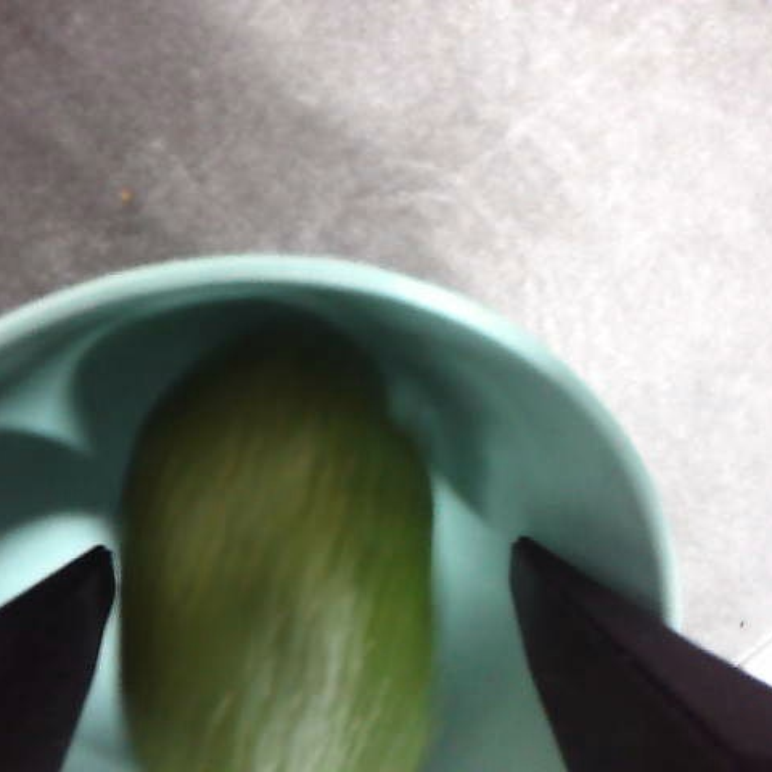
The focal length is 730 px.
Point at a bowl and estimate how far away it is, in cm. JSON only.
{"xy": [512, 388], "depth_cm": 12.5}
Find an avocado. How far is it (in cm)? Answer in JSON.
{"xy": [279, 563], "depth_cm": 9.7}
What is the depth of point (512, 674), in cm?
12.6
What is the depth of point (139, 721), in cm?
10.1
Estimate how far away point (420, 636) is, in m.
0.10
